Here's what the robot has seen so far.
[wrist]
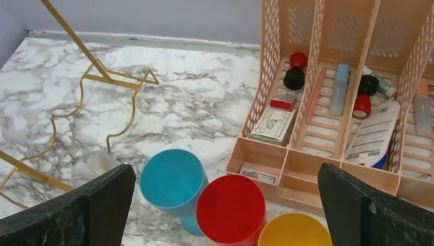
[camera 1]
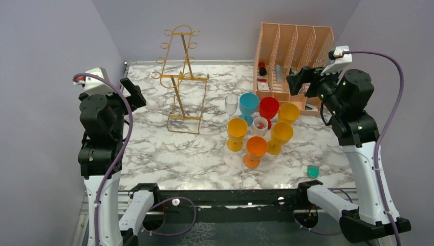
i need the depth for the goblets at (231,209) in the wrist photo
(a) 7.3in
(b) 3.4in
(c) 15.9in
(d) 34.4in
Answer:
(c)
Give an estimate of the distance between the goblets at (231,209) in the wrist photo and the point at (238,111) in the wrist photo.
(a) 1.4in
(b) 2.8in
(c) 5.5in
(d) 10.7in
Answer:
(d)
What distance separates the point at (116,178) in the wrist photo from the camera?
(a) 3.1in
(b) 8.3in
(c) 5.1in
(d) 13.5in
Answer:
(c)
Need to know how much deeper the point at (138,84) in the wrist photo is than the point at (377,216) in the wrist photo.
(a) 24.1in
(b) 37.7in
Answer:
(a)
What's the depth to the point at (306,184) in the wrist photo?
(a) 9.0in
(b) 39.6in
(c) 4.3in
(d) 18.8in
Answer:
(d)
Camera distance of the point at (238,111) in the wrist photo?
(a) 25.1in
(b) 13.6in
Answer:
(a)
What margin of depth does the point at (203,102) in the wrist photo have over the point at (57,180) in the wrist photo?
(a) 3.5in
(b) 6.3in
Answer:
(a)
